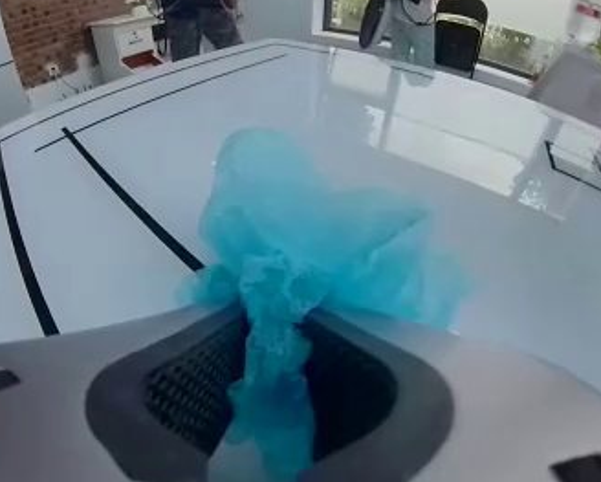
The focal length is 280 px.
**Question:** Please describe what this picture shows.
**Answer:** A wide-angle view from a gripper shows a translucent turquoise material between its dark jaws and on a glossy white surface marked with black lines, with people and furniture in the background.

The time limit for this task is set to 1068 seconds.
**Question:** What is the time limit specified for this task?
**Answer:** 1068 seconds

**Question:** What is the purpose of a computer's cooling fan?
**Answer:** It moves air to carry heat away from the computer's components.

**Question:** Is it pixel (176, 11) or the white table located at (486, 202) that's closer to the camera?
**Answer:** The white table located at (486, 202) is closer.

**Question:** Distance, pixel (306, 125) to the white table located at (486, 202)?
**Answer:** Around 6.4 inches.

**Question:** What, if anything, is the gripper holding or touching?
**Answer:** A crumpled, translucent turquoise material

